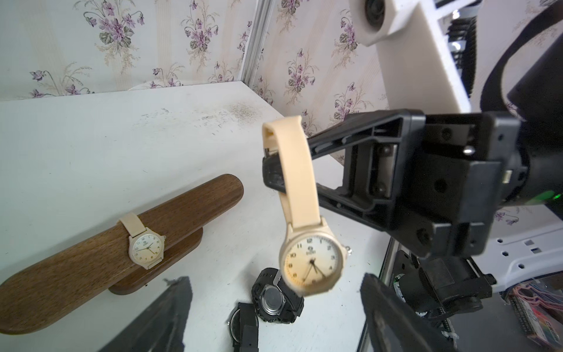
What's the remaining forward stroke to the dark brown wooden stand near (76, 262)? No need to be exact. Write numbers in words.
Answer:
Three inches.
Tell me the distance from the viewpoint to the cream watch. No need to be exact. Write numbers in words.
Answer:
Eight inches.
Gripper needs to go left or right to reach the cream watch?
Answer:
Left.
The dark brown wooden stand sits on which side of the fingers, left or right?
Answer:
Left.
